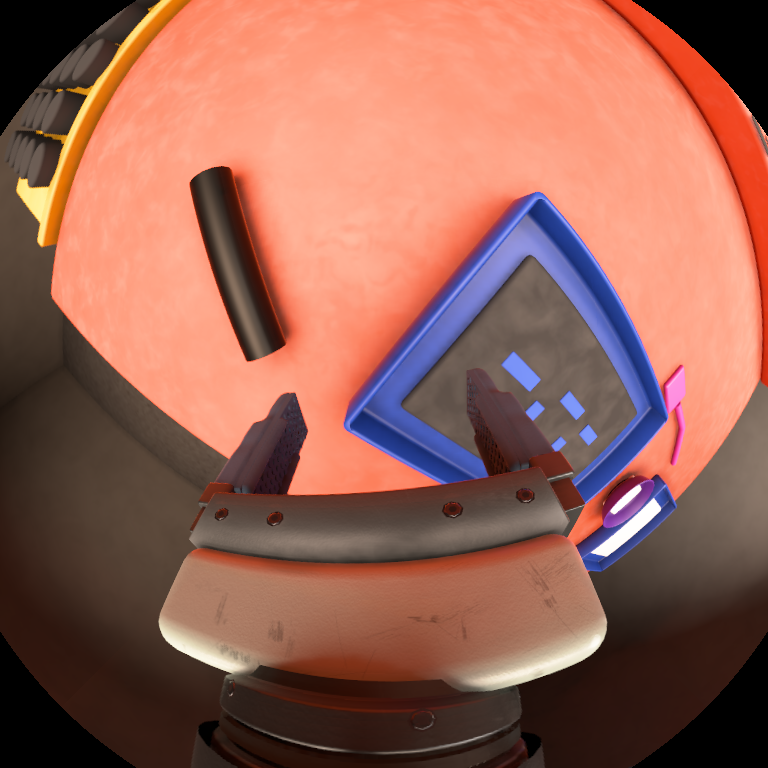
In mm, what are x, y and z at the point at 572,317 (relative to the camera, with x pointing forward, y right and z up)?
(273, 229, 81)

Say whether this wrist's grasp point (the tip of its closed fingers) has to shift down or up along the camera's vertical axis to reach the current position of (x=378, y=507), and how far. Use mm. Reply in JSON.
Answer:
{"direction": "down", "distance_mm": 18}

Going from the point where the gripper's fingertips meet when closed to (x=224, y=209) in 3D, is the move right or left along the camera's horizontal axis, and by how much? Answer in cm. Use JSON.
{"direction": "left", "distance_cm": 16.0}

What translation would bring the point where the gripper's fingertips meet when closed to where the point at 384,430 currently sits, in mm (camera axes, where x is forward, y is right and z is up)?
(194, 2, -49)

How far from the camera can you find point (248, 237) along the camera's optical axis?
0.239 metres

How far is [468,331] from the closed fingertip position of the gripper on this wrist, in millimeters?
179

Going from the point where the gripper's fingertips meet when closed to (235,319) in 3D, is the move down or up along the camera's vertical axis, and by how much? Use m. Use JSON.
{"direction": "up", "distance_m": 0.078}

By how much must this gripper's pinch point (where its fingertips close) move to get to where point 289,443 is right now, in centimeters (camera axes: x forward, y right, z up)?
(-2.0, -4.7, -2.0)

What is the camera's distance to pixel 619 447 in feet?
1.232

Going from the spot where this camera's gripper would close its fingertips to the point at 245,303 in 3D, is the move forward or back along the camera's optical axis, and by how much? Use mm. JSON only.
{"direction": "forward", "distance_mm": 94}

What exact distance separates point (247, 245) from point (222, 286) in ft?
0.164

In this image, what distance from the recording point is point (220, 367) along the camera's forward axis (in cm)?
33.2

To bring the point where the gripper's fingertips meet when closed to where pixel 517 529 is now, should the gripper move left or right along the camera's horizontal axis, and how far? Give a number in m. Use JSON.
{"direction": "right", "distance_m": 0.029}

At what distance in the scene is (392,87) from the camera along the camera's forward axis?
0.580ft

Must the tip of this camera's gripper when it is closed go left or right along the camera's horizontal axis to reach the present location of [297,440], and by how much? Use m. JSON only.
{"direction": "left", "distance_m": 0.046}

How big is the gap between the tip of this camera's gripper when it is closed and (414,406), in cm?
18.1

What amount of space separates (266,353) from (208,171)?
21.4 cm

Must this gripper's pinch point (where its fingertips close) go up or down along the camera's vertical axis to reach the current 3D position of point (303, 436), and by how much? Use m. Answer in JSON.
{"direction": "down", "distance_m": 0.020}

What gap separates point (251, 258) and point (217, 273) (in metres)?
0.039

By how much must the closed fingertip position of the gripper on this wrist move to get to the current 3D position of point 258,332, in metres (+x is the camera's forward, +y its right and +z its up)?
(0.109, -0.129, 0.064)
